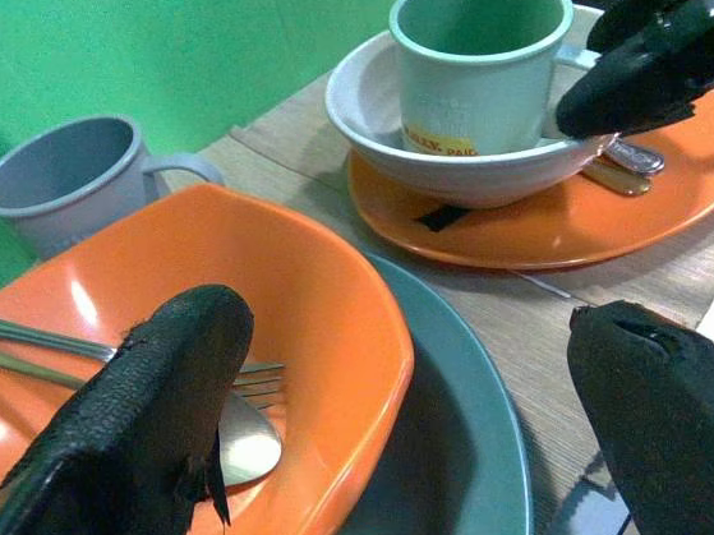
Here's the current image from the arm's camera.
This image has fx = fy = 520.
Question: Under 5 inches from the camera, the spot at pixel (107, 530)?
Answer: Yes

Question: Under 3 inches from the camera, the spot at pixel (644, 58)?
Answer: No

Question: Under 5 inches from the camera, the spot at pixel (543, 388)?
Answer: No

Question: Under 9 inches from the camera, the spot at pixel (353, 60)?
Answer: No

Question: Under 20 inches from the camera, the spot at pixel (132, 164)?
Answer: Yes

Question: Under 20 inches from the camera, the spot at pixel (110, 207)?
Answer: Yes

